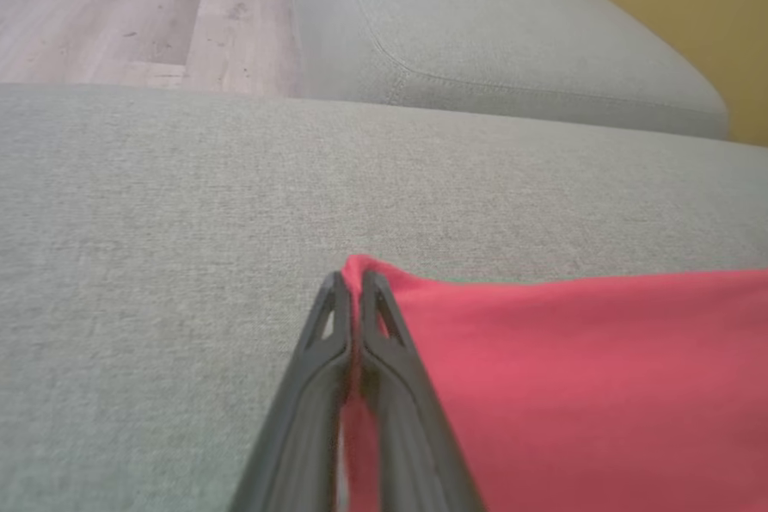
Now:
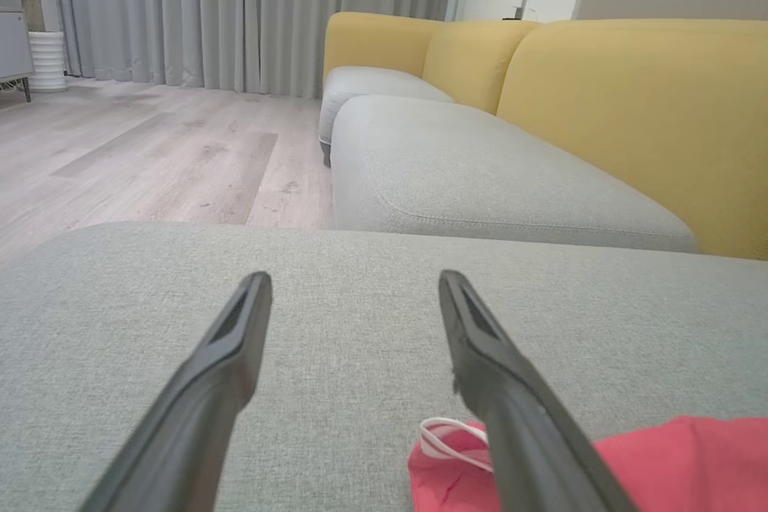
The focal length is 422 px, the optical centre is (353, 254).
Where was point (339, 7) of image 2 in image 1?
out of view
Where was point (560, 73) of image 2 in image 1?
out of view
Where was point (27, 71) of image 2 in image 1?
out of view
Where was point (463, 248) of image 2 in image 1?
[513, 141]
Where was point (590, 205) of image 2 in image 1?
[632, 68]
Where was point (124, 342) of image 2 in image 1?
[17, 358]
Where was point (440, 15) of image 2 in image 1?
out of view
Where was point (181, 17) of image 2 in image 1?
out of view
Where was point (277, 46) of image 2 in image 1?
out of view
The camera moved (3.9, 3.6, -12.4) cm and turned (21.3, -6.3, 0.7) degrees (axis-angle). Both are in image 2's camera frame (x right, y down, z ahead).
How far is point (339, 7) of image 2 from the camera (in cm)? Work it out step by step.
In image 1: out of view, so can't triangulate
Depth by eye ≈ 323.9 cm
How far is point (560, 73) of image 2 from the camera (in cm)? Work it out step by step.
In image 1: out of view, so can't triangulate
Depth by eye ≈ 119.3 cm
